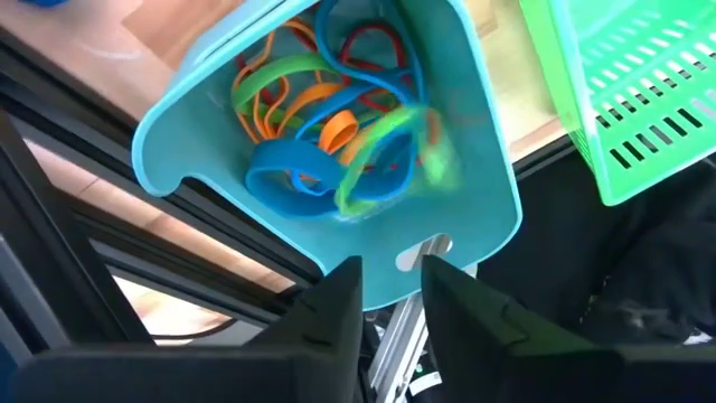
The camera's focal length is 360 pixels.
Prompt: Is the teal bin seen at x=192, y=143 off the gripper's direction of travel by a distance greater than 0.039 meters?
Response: yes

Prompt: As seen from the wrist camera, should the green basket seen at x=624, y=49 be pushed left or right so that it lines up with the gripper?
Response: left

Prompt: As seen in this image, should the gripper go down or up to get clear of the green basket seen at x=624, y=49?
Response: down

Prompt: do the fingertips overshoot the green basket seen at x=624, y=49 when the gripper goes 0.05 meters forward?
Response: no

